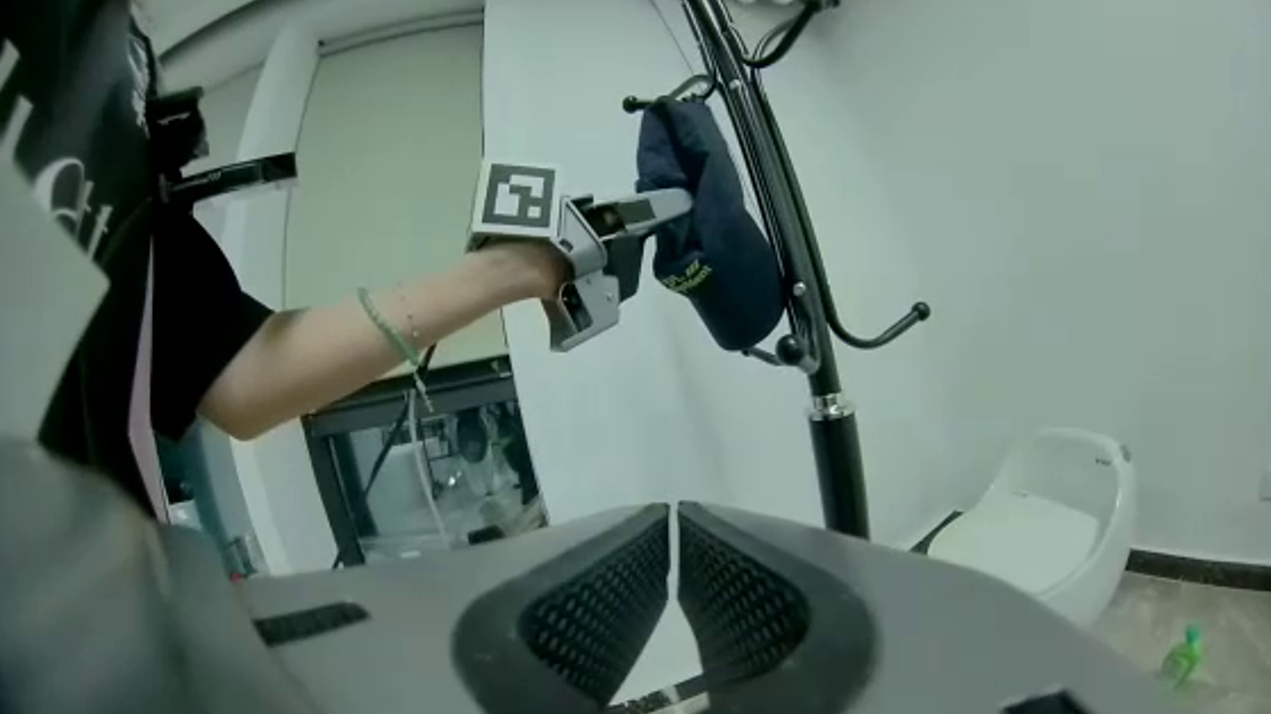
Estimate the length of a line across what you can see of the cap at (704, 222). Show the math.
Physical size ≈ 9.7 cm
Endpoints: (655, 245), (745, 205)
Size in pixels = √((745 - 655)² + (245 - 205)²) = 98 px
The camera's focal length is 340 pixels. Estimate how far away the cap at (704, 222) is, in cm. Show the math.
Distance from the camera = focal length · physical size / size in pixels = 340 · 9.7 / 98 = 33.7 cm
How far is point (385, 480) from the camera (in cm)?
99.5
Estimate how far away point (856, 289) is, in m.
1.106
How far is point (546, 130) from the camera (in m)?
0.860
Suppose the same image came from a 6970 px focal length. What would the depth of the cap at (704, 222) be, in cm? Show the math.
Distance from the camera = focal length · physical size / size in pixels = 6970 · 9.7 / 98 = 689.9 cm
